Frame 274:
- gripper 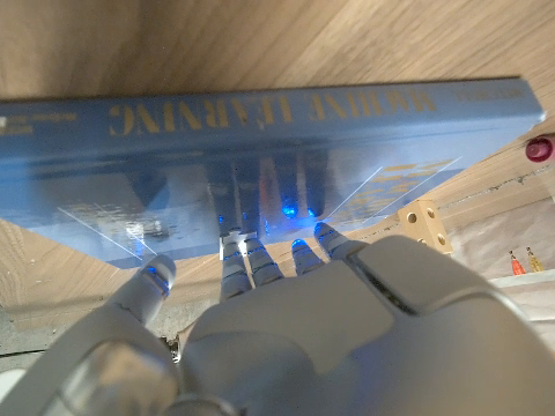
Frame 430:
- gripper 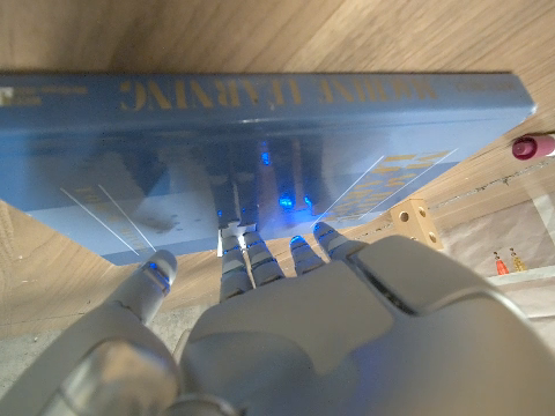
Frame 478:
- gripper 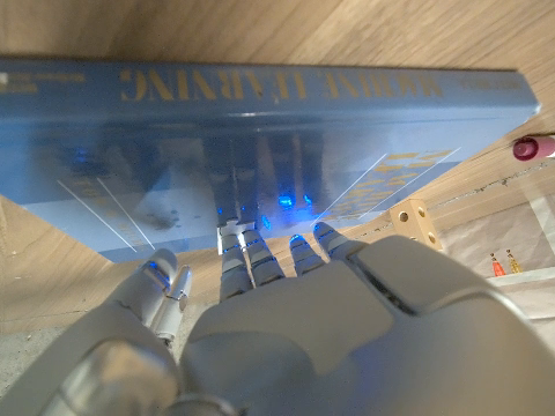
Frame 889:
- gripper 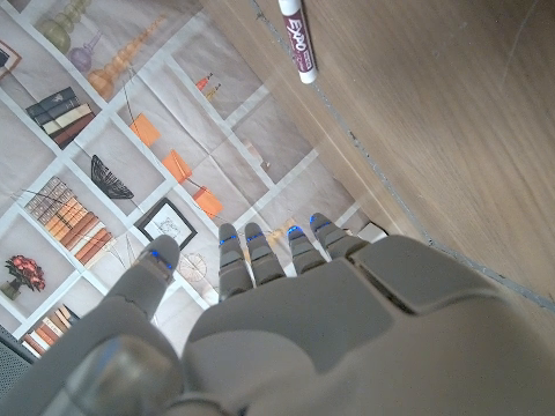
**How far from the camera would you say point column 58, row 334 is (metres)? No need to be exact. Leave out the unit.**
0.59

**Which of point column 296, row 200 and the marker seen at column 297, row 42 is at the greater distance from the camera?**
point column 296, row 200

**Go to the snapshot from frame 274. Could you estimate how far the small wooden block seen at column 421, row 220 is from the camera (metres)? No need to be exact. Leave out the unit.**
0.30

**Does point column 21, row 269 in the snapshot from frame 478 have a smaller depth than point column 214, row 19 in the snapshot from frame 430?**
no

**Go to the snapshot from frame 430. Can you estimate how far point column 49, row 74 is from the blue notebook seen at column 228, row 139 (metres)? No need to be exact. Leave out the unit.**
0.06

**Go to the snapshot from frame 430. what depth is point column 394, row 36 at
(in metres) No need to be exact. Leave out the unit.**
0.10

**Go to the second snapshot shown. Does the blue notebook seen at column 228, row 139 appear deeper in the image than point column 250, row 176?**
no

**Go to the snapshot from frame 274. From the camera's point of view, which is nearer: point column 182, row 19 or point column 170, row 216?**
point column 182, row 19

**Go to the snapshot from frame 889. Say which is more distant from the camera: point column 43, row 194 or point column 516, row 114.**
point column 43, row 194

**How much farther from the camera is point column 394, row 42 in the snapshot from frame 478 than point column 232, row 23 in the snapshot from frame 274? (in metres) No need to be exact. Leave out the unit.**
0.03

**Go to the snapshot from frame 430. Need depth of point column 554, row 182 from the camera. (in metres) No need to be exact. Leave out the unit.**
0.40

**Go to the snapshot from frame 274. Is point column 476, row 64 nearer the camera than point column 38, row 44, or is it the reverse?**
point column 38, row 44

